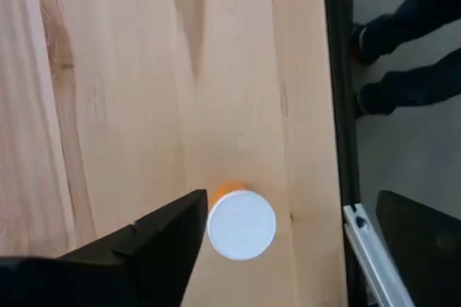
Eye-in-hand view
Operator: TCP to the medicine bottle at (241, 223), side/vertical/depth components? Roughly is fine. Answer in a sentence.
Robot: For the tool tip to get to the medicine bottle at (241, 223), move it 33 mm left, 55 mm down and 68 mm forward.
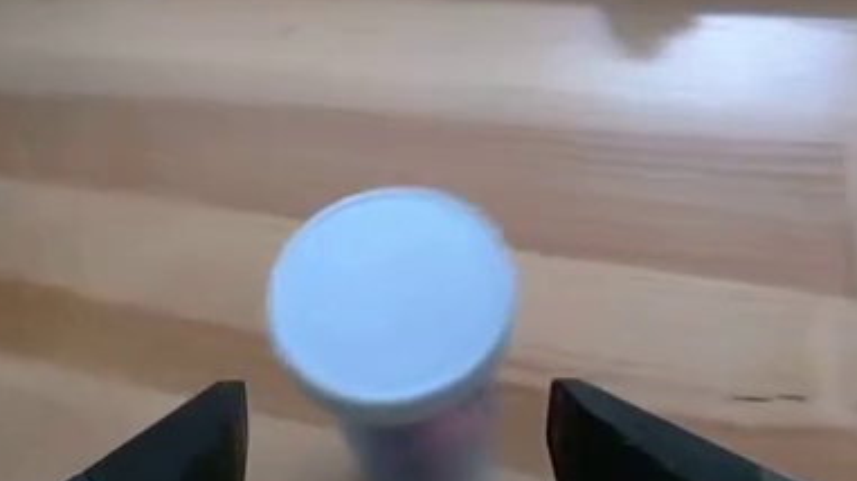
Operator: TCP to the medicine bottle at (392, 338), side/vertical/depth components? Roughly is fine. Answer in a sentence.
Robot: For the tool tip to get to the medicine bottle at (392, 338), move it 5 mm left, 24 mm up and 27 mm back.
